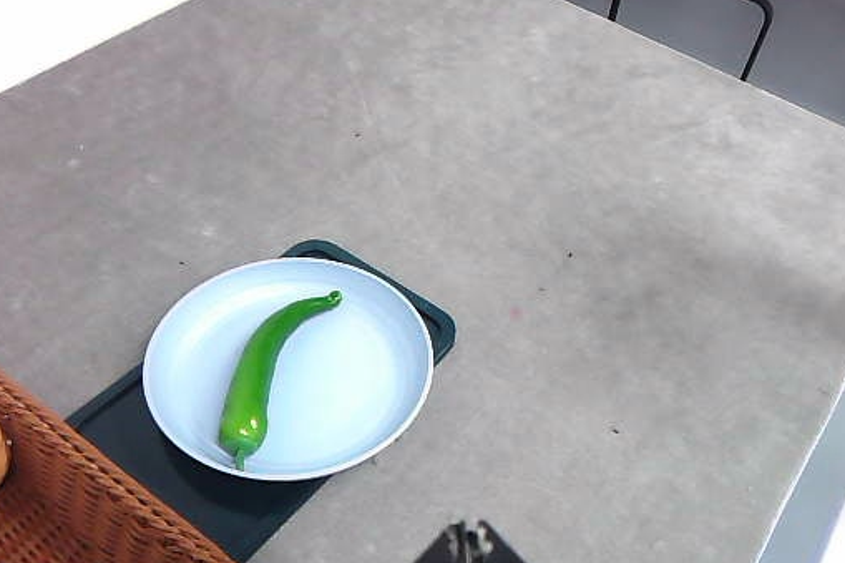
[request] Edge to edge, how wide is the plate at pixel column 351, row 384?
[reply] approx. 7.8 inches
